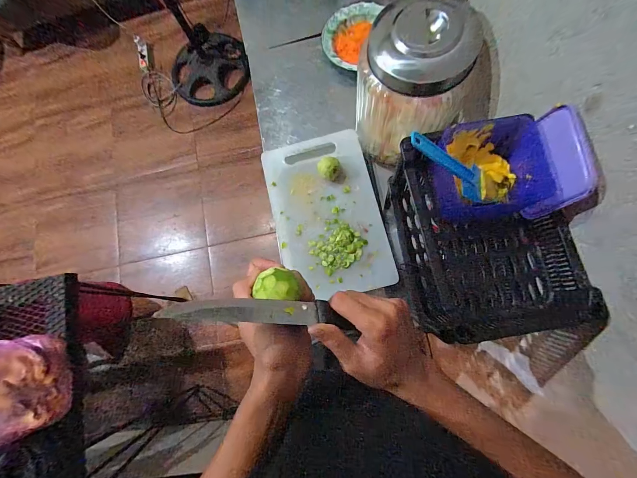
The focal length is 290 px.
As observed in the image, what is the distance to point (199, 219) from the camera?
1.60m

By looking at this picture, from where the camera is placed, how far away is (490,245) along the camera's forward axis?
1.475ft

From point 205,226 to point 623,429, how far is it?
5.278ft

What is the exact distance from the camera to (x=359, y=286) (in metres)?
0.66

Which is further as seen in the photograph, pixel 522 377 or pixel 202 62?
pixel 202 62

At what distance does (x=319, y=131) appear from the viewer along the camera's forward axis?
788 mm

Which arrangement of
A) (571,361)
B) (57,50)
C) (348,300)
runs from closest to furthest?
(348,300)
(571,361)
(57,50)

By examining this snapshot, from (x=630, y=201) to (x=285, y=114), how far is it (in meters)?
0.72

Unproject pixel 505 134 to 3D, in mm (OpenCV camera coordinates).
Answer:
(281, -156, 438)

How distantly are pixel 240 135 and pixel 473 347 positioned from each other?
4.874ft

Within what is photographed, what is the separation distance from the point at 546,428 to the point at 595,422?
0.532ft

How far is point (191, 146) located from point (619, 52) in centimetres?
175.5

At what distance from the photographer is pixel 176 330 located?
1.60m

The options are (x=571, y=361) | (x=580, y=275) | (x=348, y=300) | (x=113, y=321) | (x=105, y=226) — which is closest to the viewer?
(x=348, y=300)

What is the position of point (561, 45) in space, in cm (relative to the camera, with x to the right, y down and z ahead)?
(30.5, -24.3, 36.6)

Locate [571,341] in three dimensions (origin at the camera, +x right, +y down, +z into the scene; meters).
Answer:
(0.398, 0.162, 0.460)

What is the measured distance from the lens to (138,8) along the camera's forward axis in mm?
1690

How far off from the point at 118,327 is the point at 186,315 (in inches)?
63.44

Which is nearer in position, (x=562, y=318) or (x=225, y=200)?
(x=562, y=318)

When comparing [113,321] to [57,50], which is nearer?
[113,321]

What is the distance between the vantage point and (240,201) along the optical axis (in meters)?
1.59

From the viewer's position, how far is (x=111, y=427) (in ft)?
4.60

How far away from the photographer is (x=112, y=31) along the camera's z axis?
1.81 m
